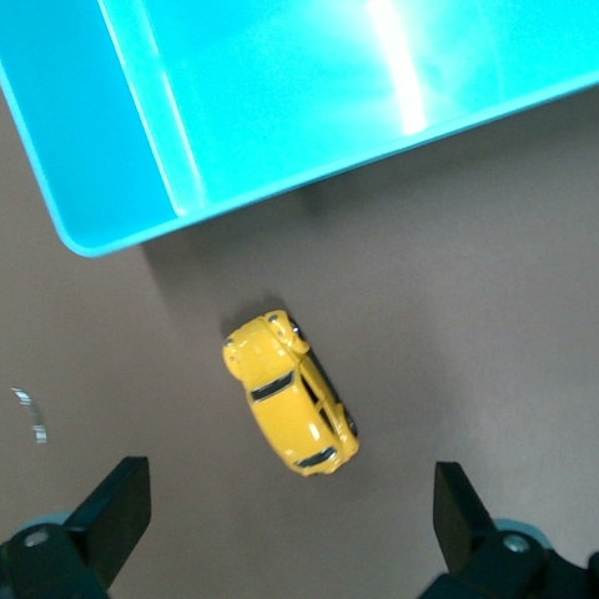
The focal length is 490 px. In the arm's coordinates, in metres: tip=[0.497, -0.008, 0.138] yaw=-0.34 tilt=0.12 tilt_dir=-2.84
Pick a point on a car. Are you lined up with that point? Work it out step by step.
Car: at (291, 409)
Where the gripper would land: (329, 367)
Error right in the image ≈ -0.019 m
Error up in the image ≈ -0.014 m
Image right, in the arm's axes = (cos(yaw), sin(yaw)) = (cos(-0.34), sin(-0.34)) = (0.943, -0.333)
Image up, in the arm's axes = (-sin(yaw), cos(yaw)) = (0.333, 0.943)
Move = error right × image right + error up × image up = -0.019 × (0.943, -0.333) + (-0.014) × (0.333, 0.943) = (-0.023, -0.007) m
New position = tip + move = (0.497, -0.008) + (-0.023, -0.007) = (0.474, -0.015) m
Length of the move = √((-0.023)² + (-0.007)²) = 0.024 m
Lined up (within 0.02 m)? 0.024 ≥ 0.02, so no
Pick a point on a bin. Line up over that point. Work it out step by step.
Bin: at (109, 137)
Where the gripper would land: (329, 367)
Error right in the image ≈ -0.108 m
Error up in the image ≈ 0.136 m
Image right, in the arm's axes = (cos(yaw), sin(yaw)) = (cos(-0.34), sin(-0.34)) = (0.943, -0.333)
Image up, in the arm's axes = (-sin(yaw), cos(yaw)) = (0.333, 0.943)
Move = error right × image right + error up × image up = -0.108 × (0.943, -0.333) + 0.136 × (0.333, 0.943) = (-0.057, 0.164) m
New position = tip + move = (0.497, -0.008) + (-0.057, 0.164) = (0.440, 0.156) m
Length of the move = √((-0.057)² + 0.164²) = 0.174 m
Lined up already (within 0.02 m)? 0.174 ≥ 0.02, so no
